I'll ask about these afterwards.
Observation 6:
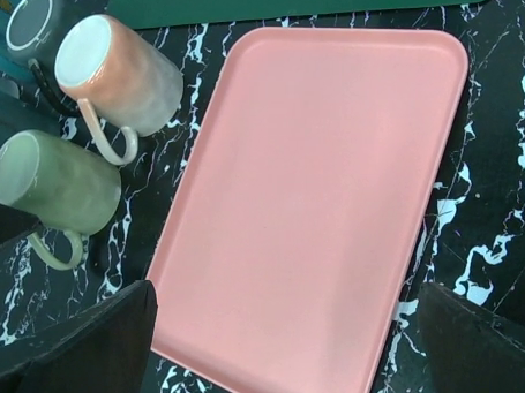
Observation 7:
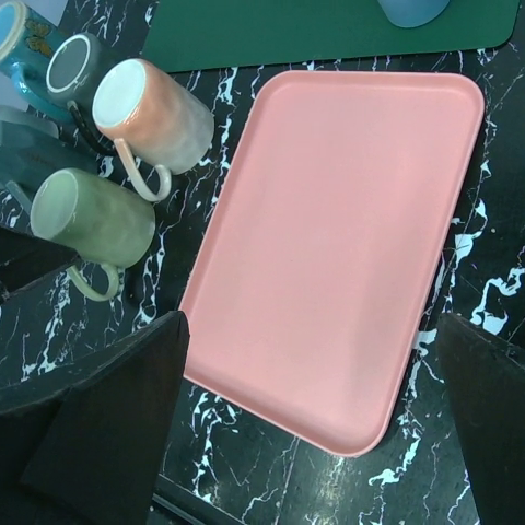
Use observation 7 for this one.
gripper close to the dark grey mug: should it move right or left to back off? Right
